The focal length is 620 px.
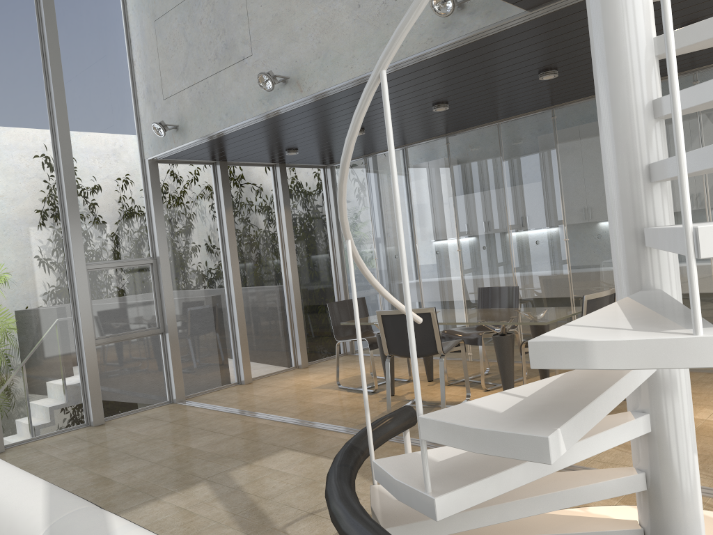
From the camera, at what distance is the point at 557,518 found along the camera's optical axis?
221 cm

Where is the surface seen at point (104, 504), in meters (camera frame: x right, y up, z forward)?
(-1.62, -1.52, 3.97)

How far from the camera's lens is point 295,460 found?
4.42 meters

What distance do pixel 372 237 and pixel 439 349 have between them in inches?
133

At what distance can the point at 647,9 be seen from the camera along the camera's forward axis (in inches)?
77.1

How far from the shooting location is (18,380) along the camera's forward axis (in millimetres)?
5765

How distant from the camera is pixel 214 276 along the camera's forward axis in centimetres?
735

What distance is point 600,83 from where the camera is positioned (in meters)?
2.03

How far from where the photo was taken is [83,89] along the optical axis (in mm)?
6373

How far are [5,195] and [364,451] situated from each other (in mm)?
4963

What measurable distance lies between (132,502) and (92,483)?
66 centimetres

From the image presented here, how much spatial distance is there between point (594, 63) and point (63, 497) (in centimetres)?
229

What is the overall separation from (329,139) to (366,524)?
5551 millimetres

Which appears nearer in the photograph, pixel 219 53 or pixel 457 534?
pixel 457 534

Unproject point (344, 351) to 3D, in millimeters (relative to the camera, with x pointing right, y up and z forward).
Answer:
(-174, -1197, 8808)

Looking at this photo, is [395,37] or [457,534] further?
[457,534]

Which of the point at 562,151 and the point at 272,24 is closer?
the point at 272,24

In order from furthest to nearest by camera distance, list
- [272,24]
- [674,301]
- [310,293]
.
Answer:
1. [310,293]
2. [272,24]
3. [674,301]

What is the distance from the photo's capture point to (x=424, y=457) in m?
1.56

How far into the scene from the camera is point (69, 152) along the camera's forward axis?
6.12 meters

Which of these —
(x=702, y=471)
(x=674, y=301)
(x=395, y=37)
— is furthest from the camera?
(x=702, y=471)

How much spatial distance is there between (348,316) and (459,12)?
12.3 feet

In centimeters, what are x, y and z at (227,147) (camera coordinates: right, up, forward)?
(-137, 128, 657)
